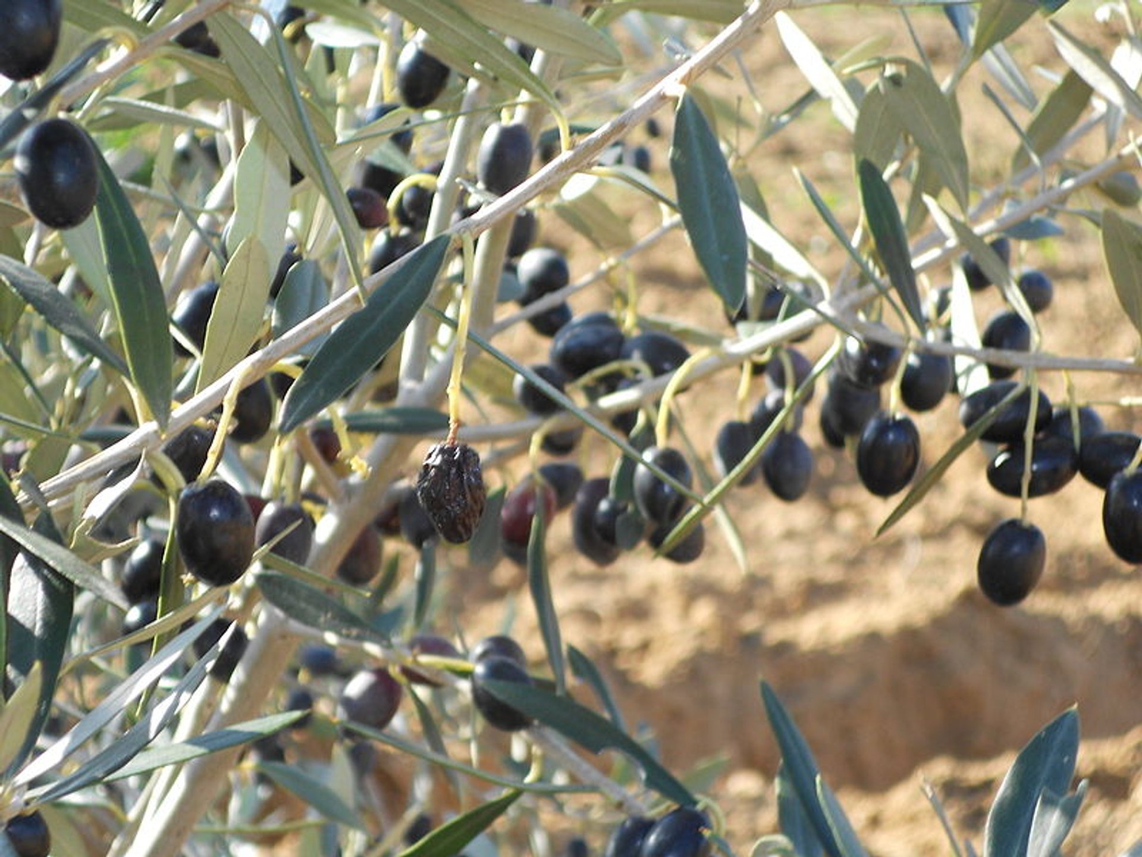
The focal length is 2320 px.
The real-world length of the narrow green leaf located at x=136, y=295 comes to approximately 2.0 in.
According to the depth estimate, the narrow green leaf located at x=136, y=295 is 16.0 in from the camera.
